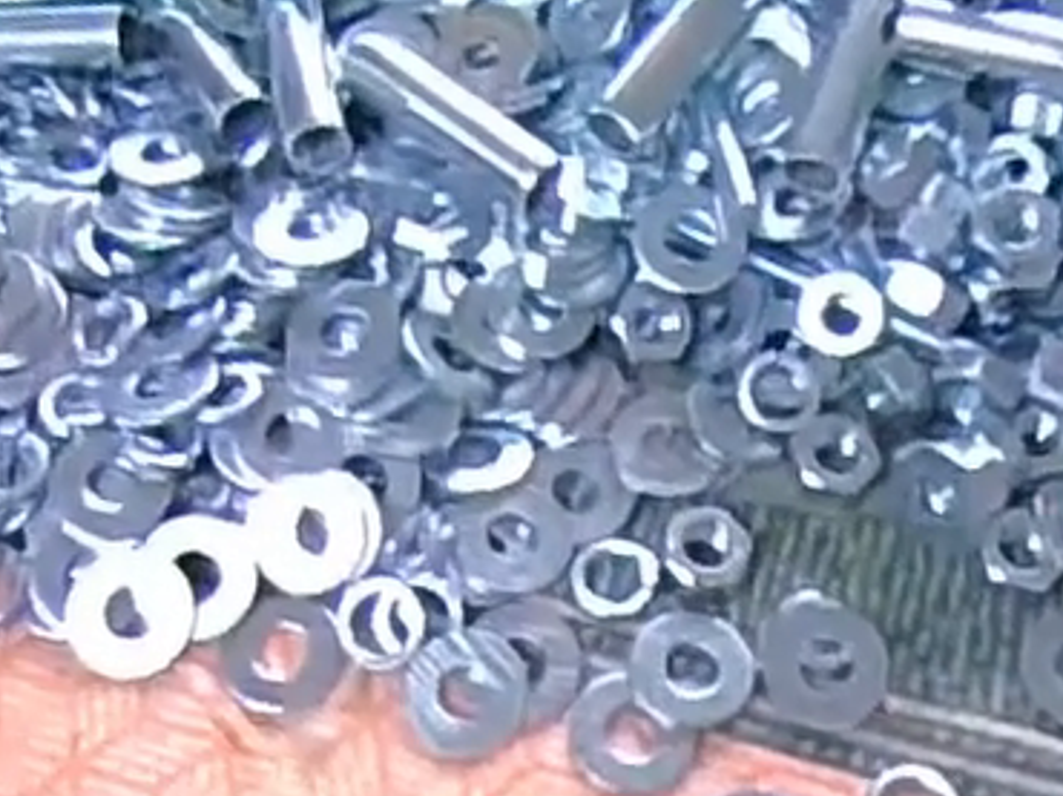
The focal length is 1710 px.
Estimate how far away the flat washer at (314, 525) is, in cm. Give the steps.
Opposite edges: (244, 528), (383, 529)
Actual size ≈ 2.2 cm
Size in pixels = √((383 - 244)² + (529 - 528)²) = 139 px
Depth = focal length · actual size / size in pixels = 1710 · 2.2 / 139 = 27.1 cm
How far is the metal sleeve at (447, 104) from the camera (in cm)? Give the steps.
Opposite edges: (340, 41), (553, 182)
Actual size ≈ 4.4 cm
Size in pixels = √((553 - 340)² + (182 - 41)²) = 255 px
Depth = focal length · actual size / size in pixels = 1710 · 4.4 / 255 = 29.5 cm
